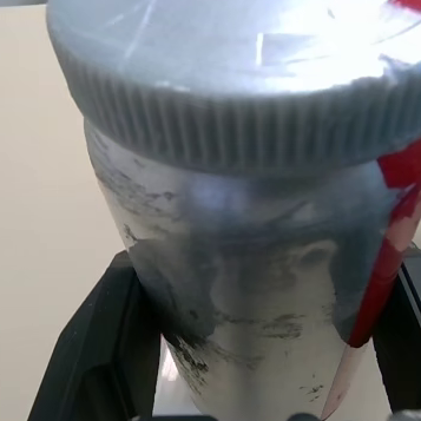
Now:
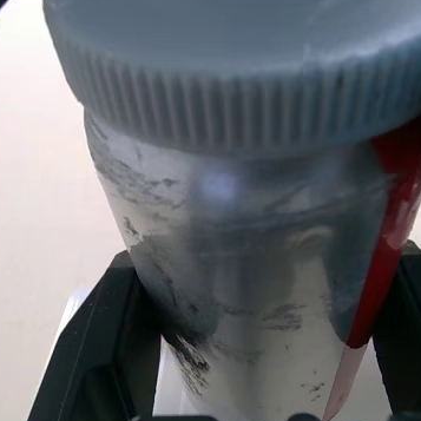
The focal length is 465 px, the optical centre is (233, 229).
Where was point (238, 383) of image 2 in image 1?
on the gripper
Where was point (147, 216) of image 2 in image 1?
moved
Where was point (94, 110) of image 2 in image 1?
on the gripper
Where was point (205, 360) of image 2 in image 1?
on the gripper
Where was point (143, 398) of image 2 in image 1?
on the gripper
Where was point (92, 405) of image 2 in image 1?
on the gripper
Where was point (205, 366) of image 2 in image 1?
on the gripper
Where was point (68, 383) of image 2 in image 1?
on the gripper
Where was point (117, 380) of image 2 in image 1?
on the gripper
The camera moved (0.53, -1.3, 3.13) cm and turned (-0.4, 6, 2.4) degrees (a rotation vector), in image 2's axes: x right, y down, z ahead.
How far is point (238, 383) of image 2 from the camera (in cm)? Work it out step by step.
In image 1: it moves with the camera, so can't triangulate
Depth by eye ≈ 10.3 cm
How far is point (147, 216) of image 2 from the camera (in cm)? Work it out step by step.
In image 1: it moved, so can't triangulate
Depth by eye ≈ 7.3 cm
